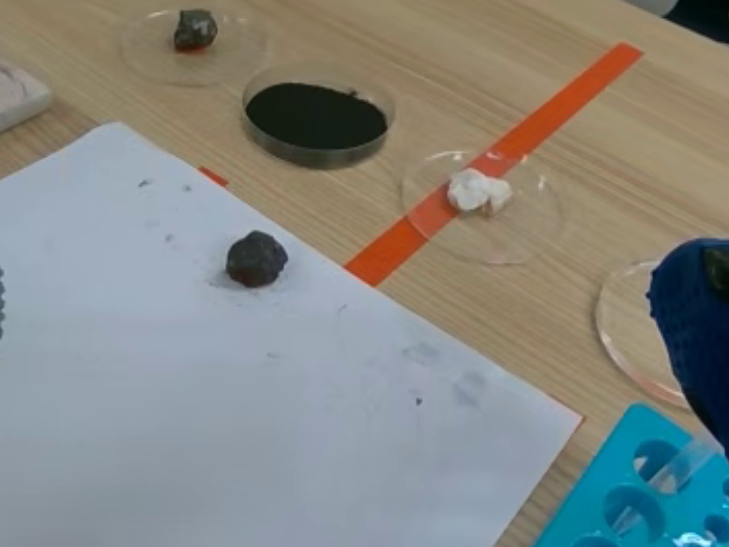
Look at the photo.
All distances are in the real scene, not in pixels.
The spot at (x=276, y=465) lies at a distance from the spot at (x=148, y=81) of about 0.27 metres.
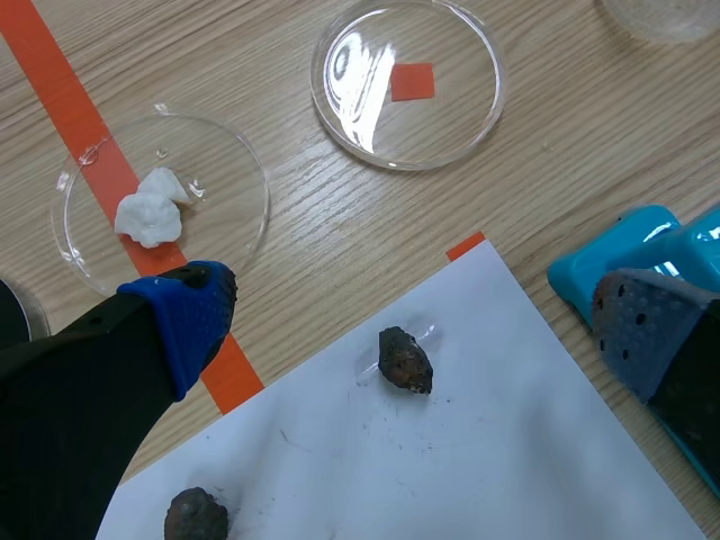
The spot at (x=269, y=114) lies at a distance from the spot at (x=289, y=34) of about 0.05 metres.
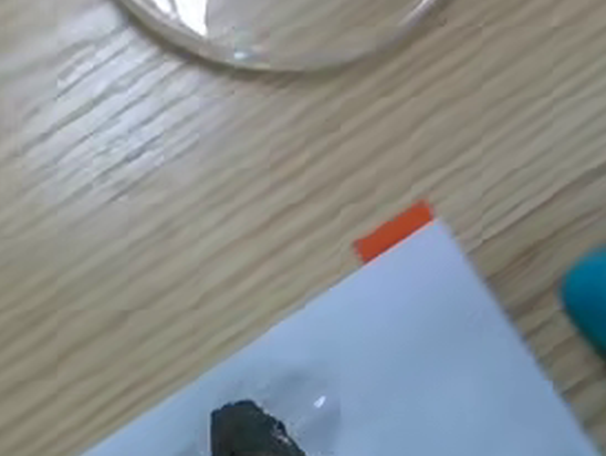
The spot at (x=321, y=5) lies at a distance from the spot at (x=107, y=169) of about 0.06 metres.
